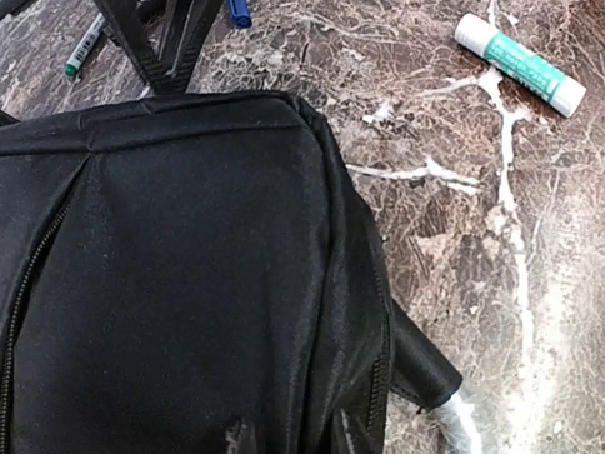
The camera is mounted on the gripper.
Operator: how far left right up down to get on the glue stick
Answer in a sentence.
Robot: Move 12.5 cm right and 7.5 cm up.
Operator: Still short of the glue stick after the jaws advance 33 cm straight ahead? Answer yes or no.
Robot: No.
